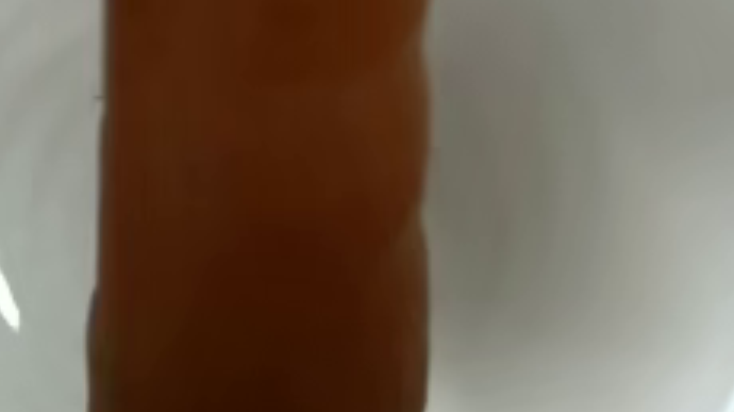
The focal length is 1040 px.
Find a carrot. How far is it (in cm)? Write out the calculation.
Location: (260, 289)
Opposite edges: (101, 251), (423, 264)
Size in the image = sqrt((423 - 101)^2 + (264 - 251)^2) = 322 px
True size ≈ 2.3 cm
Distance = focal length * true size / size in the image = 1040 * 2.3 / 322 = 7.4 cm
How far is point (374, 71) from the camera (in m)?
0.071
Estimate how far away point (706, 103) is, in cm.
14.0
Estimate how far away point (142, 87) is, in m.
0.072
